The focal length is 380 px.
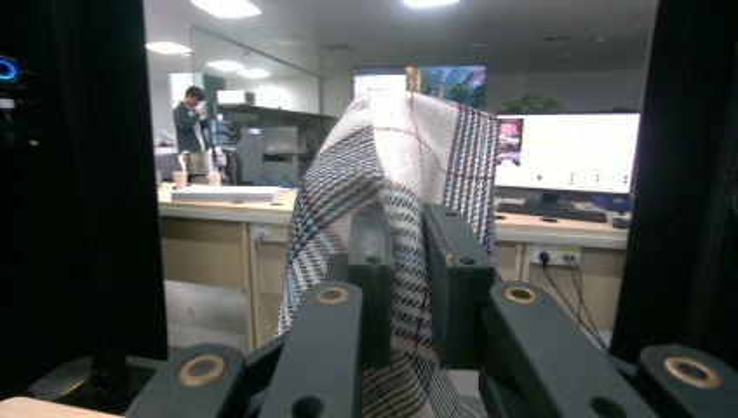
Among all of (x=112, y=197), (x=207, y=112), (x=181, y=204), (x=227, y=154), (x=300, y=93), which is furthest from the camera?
(x=300, y=93)

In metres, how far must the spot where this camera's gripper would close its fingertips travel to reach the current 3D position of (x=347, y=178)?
0.022

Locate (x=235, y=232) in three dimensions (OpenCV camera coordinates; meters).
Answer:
(-0.620, 0.106, 1.765)

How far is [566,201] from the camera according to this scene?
1.812m

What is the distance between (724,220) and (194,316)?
95.64 inches

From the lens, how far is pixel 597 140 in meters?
1.626

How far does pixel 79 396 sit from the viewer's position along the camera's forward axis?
1.505 meters

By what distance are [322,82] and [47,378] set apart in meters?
5.226

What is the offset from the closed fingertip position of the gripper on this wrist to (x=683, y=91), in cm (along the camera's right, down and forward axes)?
(86.8, -33.7, 93.5)

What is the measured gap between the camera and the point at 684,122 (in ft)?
3.467

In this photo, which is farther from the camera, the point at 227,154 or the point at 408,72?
the point at 408,72

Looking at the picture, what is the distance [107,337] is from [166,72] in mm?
4449

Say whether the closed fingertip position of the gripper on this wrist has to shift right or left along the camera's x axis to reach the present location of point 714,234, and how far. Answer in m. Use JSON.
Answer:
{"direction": "right", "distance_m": 0.901}

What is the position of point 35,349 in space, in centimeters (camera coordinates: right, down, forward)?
(-122.7, 51.3, 138.5)

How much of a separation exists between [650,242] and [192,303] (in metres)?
2.411

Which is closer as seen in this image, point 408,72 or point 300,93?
point 408,72

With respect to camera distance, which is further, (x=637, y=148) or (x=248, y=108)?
(x=248, y=108)

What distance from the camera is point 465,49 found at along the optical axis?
5.565m

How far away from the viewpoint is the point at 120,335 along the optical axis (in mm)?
1542

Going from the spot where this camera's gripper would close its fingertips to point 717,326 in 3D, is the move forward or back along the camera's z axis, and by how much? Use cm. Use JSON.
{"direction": "forward", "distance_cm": 88.2}

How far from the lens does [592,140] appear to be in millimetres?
1634

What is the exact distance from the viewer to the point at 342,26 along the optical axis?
5353mm

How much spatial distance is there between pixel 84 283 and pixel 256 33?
4.994 meters

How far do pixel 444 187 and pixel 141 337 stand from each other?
69.69 inches

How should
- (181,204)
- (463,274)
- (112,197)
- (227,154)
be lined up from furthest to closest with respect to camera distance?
(227,154) → (181,204) → (112,197) → (463,274)

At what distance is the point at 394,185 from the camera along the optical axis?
0.111 meters

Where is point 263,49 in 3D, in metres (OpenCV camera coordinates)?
(-1.572, -2.396, 5.643)
